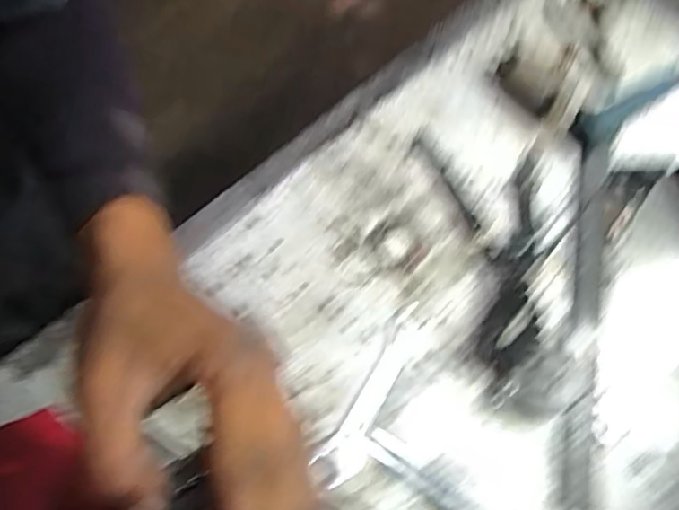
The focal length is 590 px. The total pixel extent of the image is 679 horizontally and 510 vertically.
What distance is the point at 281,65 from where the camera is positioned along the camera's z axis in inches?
73.06

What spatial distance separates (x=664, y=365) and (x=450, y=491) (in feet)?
0.854

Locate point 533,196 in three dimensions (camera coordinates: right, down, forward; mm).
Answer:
(206, -62, 624)

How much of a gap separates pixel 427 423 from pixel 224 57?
1616 millimetres

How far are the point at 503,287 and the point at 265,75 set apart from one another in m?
1.464

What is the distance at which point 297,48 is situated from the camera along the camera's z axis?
186.0cm

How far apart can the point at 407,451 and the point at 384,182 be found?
0.270 metres

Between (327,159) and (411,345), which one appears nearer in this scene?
(411,345)

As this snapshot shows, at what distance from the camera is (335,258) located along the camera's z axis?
0.583 meters

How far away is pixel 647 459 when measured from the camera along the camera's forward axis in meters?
0.551

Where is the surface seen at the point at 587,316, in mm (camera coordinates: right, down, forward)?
(242, 60, 576)

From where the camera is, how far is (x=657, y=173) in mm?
668

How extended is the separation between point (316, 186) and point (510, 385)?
0.272 meters

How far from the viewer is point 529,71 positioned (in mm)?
651

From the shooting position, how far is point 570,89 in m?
0.708

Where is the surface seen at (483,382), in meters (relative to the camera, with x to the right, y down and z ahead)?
(0.133, 0.119, 0.546)

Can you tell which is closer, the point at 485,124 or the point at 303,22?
the point at 485,124

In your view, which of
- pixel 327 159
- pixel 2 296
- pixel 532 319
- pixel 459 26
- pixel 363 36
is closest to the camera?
pixel 2 296

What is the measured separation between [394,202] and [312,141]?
112 mm

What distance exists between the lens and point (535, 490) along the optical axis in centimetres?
51.0

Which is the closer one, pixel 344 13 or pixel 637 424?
pixel 637 424

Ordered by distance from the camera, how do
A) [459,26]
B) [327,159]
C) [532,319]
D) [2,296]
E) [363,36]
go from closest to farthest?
[2,296]
[532,319]
[327,159]
[459,26]
[363,36]

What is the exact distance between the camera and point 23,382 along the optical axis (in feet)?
1.662
